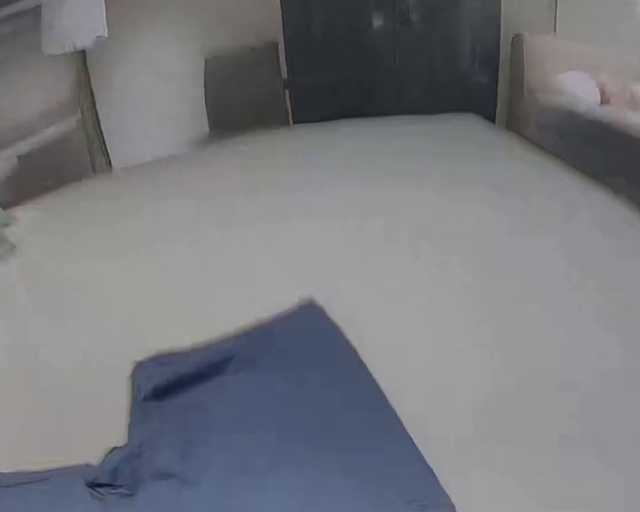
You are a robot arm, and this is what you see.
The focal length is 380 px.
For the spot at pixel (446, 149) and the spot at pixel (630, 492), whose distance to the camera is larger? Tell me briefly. I think the spot at pixel (446, 149).
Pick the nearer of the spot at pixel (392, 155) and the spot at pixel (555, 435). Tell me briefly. Should be the spot at pixel (555, 435).
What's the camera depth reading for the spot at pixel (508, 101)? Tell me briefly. Looks like 98.9 in.
